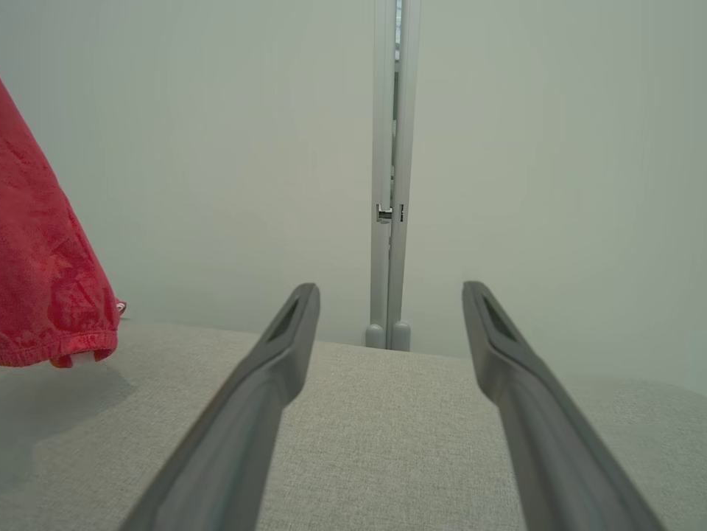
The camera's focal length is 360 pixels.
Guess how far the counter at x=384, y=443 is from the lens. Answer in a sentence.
I'd say 299 mm.
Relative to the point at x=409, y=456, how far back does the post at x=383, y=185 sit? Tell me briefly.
By about 389 mm.
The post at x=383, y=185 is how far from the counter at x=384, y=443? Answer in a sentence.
My estimate is 483 mm.
